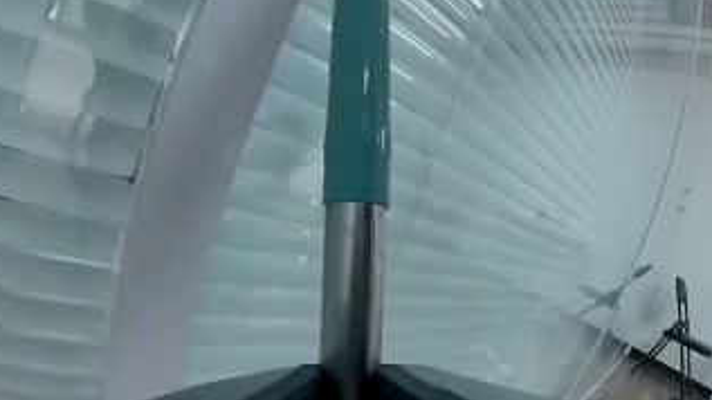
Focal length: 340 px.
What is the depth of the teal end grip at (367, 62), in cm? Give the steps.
True size ≈ 1.8 cm
Endpoints: (331, 62), (387, 62)
Size in pixels = 387 − 331 = 56 px
Depth = focal length × true size / size in pixels = 340 × 1.8 / 56 = 10.9 cm
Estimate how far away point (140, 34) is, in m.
0.115
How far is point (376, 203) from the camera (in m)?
0.101
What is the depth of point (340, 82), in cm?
10.3
